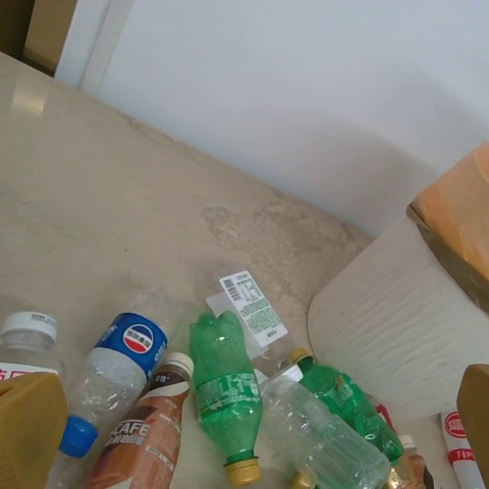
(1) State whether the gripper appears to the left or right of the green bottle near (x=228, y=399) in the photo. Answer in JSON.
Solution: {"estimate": "right"}
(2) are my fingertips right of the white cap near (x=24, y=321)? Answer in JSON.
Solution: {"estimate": true}
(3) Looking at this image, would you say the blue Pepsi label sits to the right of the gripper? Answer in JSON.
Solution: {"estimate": false}
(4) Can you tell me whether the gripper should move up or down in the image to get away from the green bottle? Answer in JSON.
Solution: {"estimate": "up"}
